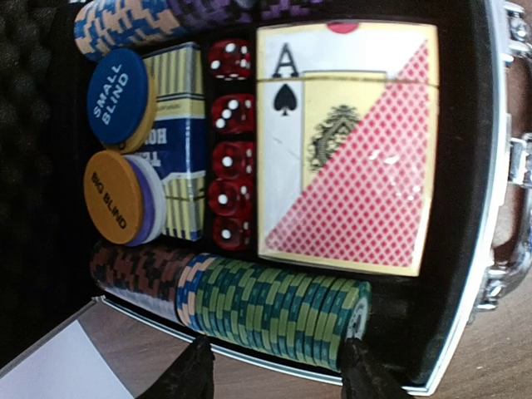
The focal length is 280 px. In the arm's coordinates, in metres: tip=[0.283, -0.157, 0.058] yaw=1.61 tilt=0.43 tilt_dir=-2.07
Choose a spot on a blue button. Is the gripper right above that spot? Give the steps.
Blue button: at (117, 97)
Spot straight below the gripper: (282, 342)
Offset right in the picture: about -0.086 m
Offset up in the picture: about 0.099 m
Picture right, in the arm's axes = (cos(yaw), sin(yaw)) = (cos(1.61), sin(1.61)) = (-0.039, 0.999)
Picture up, in the arm's axes = (-sin(yaw), cos(yaw)) = (-0.999, -0.039)
Move = offset right * picture right + offset up * picture up = -0.086 * (-0.039, 0.999) + 0.099 * (-0.999, -0.039) = (-0.096, -0.090) m
Target = tip + move = (0.283, -0.157) + (-0.096, -0.090) = (0.187, -0.247) m
Distance to move = sqrt((-0.096)^2 + (-0.090)^2) = 0.132 m
Lined up (within 0.02 m)? 0.132 >= 0.02, so no
